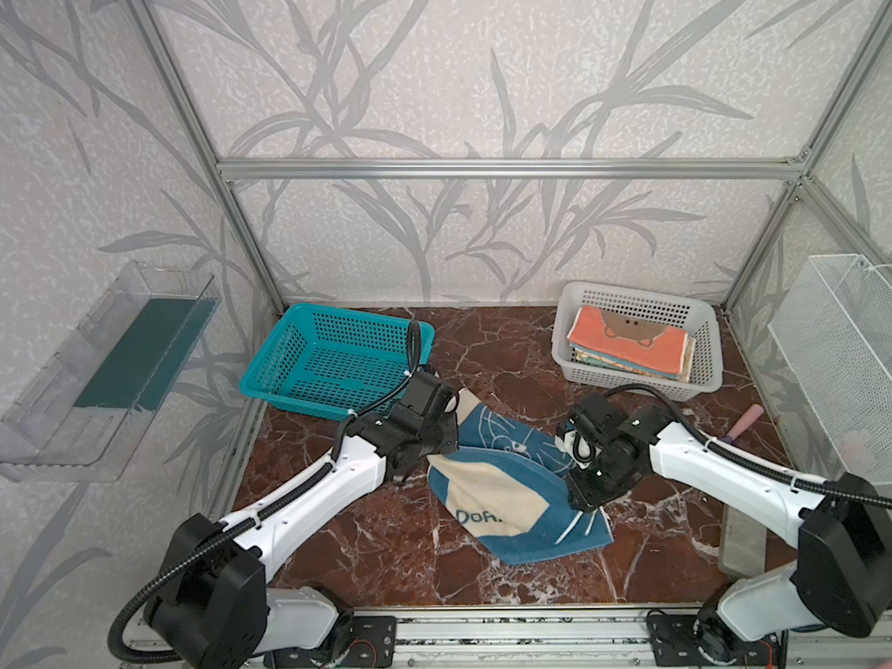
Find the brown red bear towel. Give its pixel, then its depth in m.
(648, 338), 1.107 m
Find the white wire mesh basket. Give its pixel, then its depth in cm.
(871, 399), 80.7 cm
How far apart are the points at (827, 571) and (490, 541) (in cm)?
53.4
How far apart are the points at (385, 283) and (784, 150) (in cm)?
94.8
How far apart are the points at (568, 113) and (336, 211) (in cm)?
54.7
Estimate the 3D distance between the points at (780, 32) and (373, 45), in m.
0.701
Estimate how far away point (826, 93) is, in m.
0.877
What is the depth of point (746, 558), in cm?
81.4
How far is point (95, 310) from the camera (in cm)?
68.7
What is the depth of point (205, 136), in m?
0.908
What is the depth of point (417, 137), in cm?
94.6
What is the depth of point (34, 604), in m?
0.607
